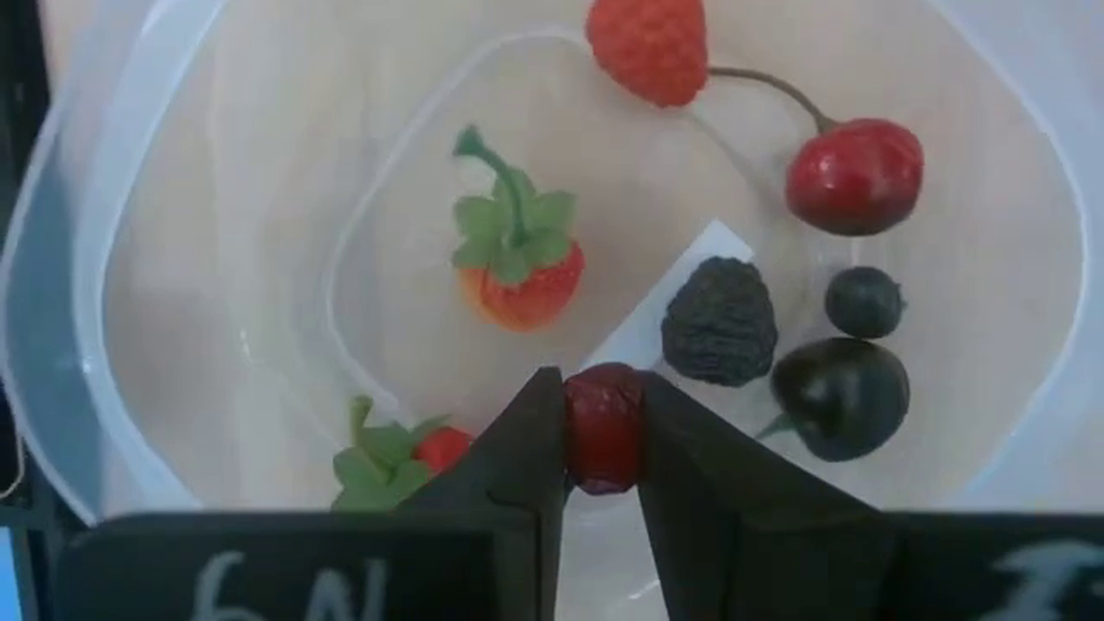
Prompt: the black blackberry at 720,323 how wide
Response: Roughly 2.4 centimetres.

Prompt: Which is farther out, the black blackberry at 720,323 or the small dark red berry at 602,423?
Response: The black blackberry.

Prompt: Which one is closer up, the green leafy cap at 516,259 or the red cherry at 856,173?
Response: The red cherry.

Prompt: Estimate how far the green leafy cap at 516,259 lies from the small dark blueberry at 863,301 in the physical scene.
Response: Roughly 7.4 centimetres.

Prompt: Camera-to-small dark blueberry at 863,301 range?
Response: Roughly 11.6 centimetres.

